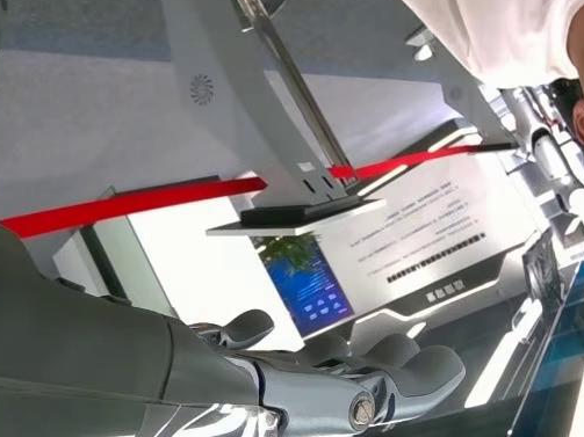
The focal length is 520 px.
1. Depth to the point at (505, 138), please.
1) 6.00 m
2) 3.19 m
2)
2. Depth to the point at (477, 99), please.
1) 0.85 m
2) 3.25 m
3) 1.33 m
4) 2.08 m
2)
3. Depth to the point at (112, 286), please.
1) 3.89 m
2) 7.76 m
1)
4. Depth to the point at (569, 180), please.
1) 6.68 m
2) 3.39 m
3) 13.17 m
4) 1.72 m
4)
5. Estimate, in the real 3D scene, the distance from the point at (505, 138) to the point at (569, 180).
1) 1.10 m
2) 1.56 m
2)
